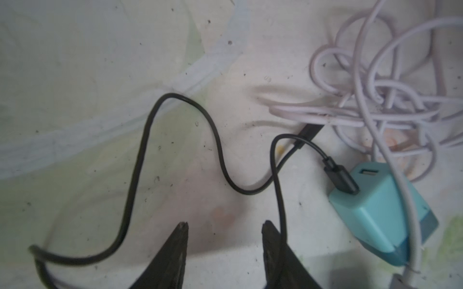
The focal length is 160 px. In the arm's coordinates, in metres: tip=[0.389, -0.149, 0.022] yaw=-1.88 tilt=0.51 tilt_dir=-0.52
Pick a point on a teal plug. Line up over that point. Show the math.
Teal plug: at (372, 212)
Going straight down, the gripper lands at: (224, 220)
Gap right in the image ≈ 0.087 m
Gap up in the image ≈ 0.009 m
Image right, in the arm's axes = (cos(yaw), sin(yaw)) = (cos(-1.88), sin(-1.88)) = (-0.304, -0.953)
Image up, in the arm's axes = (-sin(yaw), cos(yaw)) = (0.953, -0.304)
Move = gap right × image right + gap up × image up = 0.087 × (-0.304, -0.953) + 0.009 × (0.953, -0.304) = (-0.018, -0.086) m
New position = tip + move = (0.389, -0.149) + (-0.018, -0.086) = (0.371, -0.235) m
Length of the move = √((-0.018)² + (-0.086)²) = 0.088 m
Lined up before moving (within 0.02 m)? 0.088 ≥ 0.02, so no
